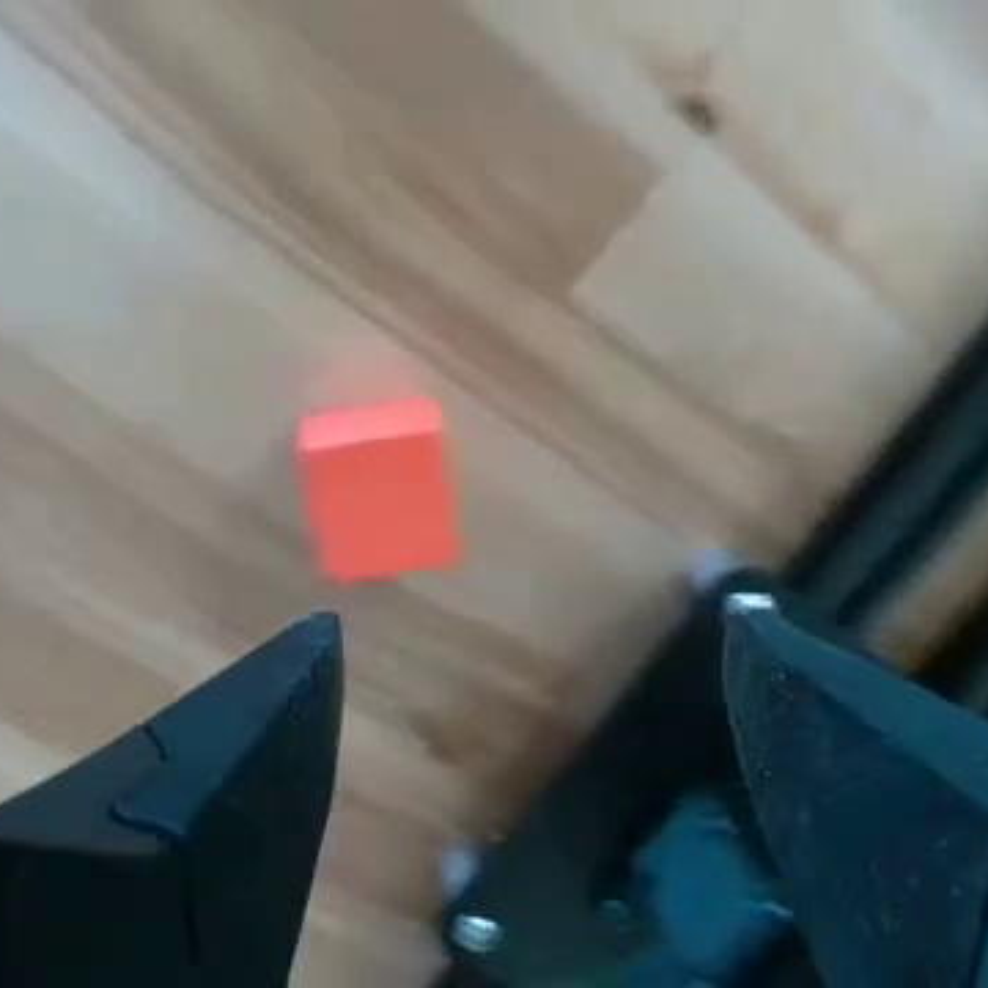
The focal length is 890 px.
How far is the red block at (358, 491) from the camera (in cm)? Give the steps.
True size ~ 3.0 cm
Endpoints: (303, 499), (453, 480)
Size in pixels = sqrt((453 - 303)**2 + (499 - 480)**2) = 151 px
Depth = focal length * true size / size in pixels = 890 * 3.0 / 151 = 17.7 cm
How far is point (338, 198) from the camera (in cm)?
19.4
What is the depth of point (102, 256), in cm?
19.2
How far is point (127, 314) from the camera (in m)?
0.20
